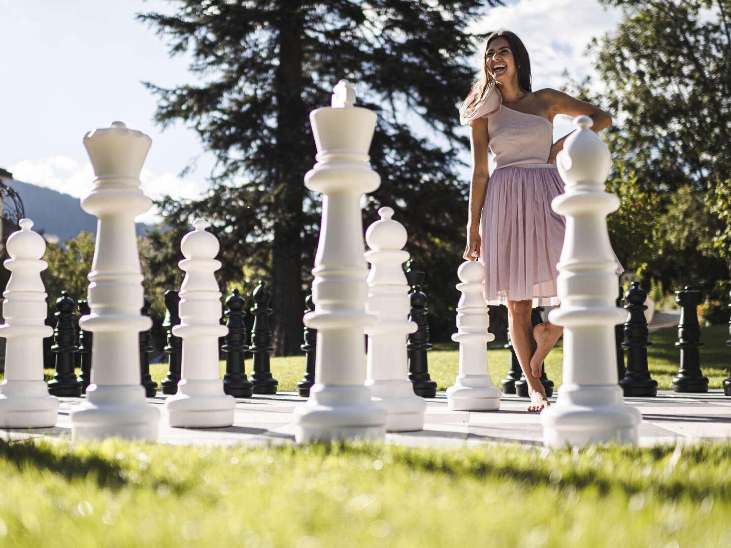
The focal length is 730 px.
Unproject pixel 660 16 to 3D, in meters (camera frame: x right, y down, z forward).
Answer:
(9.82, -8.58, 24.36)

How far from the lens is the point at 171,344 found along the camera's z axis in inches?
232

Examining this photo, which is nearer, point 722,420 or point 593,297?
point 593,297

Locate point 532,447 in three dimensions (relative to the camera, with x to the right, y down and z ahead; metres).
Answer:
(0.54, 0.56, 2.37)

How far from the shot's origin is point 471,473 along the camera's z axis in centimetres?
187

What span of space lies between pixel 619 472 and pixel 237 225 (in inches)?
655

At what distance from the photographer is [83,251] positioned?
49406 millimetres

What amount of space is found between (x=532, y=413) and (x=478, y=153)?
1.59 meters

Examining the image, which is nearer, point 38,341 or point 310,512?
point 310,512

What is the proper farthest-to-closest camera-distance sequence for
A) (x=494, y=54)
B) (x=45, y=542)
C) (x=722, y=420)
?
(x=494, y=54) → (x=722, y=420) → (x=45, y=542)

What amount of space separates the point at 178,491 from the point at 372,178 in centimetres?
136

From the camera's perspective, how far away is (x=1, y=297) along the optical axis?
12.2 meters

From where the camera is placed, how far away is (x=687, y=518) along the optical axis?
143cm

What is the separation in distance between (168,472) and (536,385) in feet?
8.87

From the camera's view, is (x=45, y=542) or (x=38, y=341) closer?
(x=45, y=542)

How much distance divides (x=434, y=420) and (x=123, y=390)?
4.86ft

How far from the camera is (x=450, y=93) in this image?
18422 millimetres

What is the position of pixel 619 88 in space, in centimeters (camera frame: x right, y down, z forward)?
(899, -658, 2586)

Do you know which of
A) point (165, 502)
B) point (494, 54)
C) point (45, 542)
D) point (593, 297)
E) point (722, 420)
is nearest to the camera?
point (45, 542)

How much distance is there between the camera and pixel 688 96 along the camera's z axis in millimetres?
24844

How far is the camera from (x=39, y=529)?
1.40 metres

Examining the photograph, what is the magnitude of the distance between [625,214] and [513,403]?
678 inches

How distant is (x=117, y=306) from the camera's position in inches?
109
